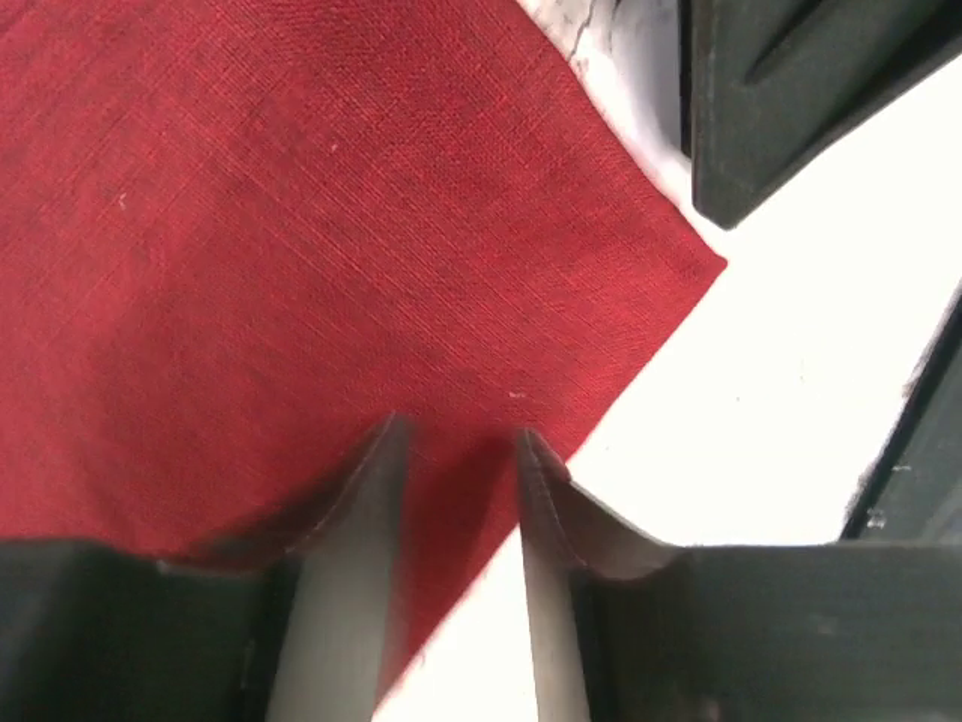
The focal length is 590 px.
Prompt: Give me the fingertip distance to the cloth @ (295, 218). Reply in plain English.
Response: The Euclidean distance from the gripper fingertips to the cloth @ (295, 218) is 2.6 in.

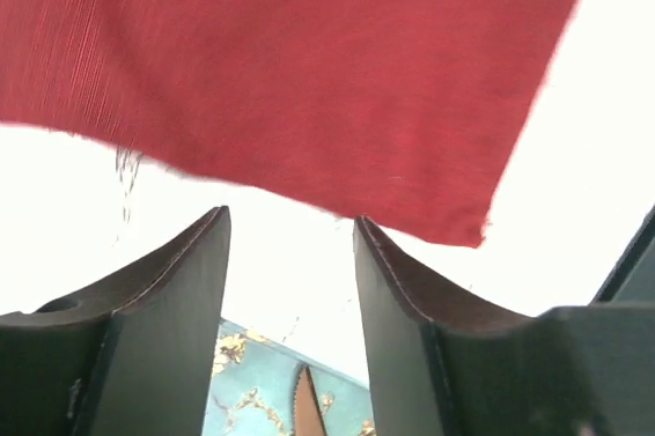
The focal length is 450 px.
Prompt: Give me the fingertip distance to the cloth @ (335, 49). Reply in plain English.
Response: The Euclidean distance from the gripper fingertips to the cloth @ (335, 49) is 4.1 in.

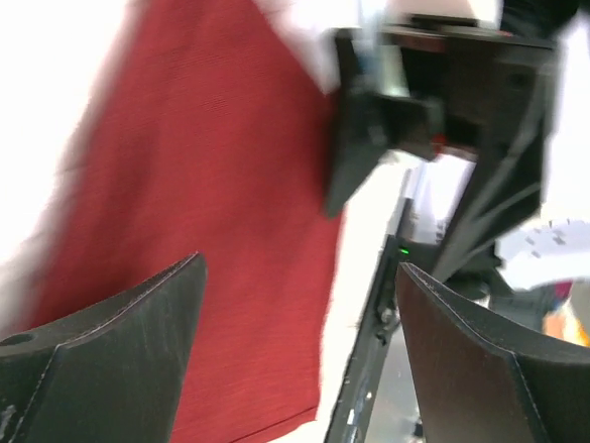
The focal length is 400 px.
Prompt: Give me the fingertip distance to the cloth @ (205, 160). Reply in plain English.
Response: The Euclidean distance from the gripper fingertips to the cloth @ (205, 160) is 2.9 in.

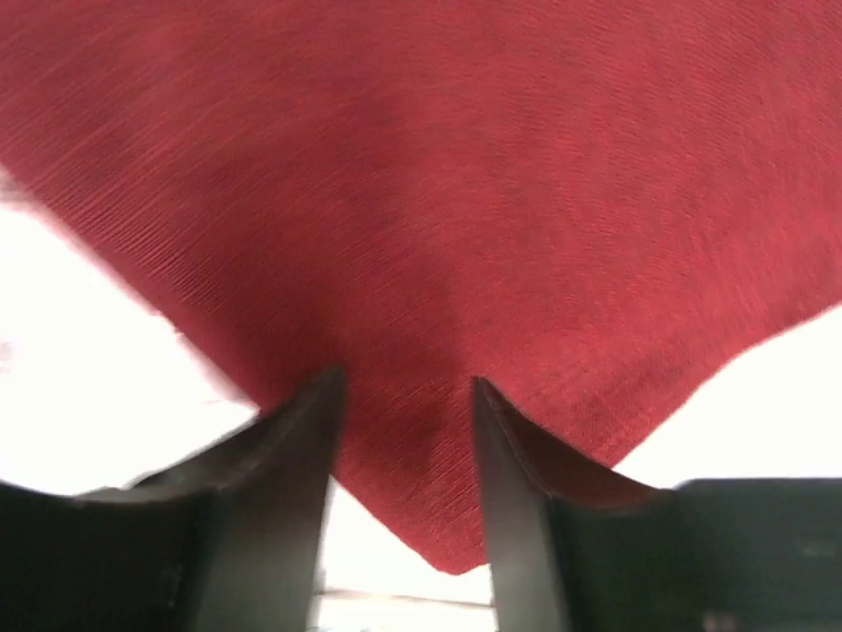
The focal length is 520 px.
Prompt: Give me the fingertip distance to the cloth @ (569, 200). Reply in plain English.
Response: The Euclidean distance from the gripper fingertips to the cloth @ (569, 200) is 2.8 in.

